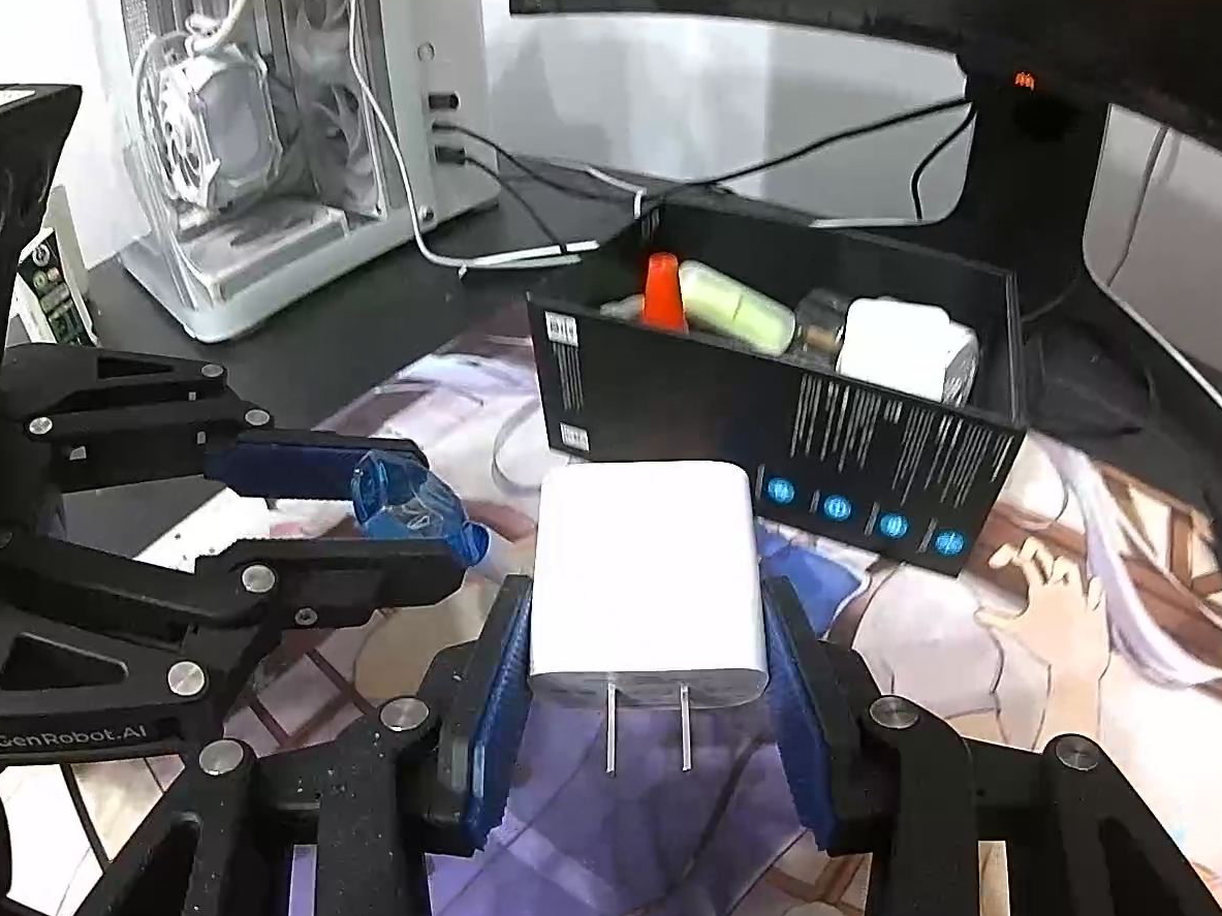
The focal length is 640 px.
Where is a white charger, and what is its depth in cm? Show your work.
Position in the image: (648, 610)
Edge pixels: (530, 619), (763, 613)
Size in pixels = √((763 − 530)² + (619 − 613)²) = 233 px
True size ≈ 4.0 cm
Depth = focal length × true size / size in pixels = 640 × 4.0 / 233 = 11.0 cm
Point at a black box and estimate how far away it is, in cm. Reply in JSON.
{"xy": [901, 475], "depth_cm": 19.5}
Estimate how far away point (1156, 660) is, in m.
0.172
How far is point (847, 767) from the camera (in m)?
0.071
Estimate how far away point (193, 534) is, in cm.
22.9
